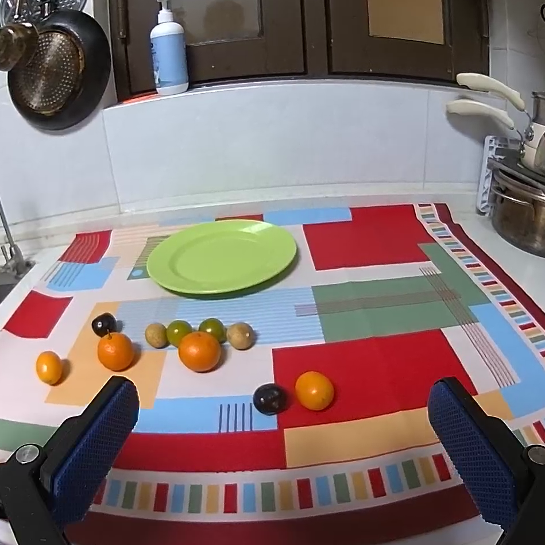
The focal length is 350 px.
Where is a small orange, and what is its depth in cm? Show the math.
Location: (199, 348)
Edge pixels: (199, 331), (199, 372)
Size in pixels = 372 − 331 = 41 px
Actual size ≈ 3.9 cm
Distance from the camera = focal length × actual size ÷ size in pixels = 350 × 3.9 ÷ 41 = 33.3 cm
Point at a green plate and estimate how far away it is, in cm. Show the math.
Location: (221, 255)
Edge pixels: (146, 267), (295, 246)
Size in pixels = √((295 − 146)² + (267 − 246)²) = 150 px
Actual size ≈ 21.8 cm
Distance from the camera = focal length × actual size ÷ size in pixels = 350 × 21.8 ÷ 150 = 50.9 cm
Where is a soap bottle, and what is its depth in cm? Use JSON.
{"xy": [167, 37], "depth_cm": 47.0}
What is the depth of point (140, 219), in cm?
61.8
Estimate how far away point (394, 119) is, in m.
0.569
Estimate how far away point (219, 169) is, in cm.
59.9
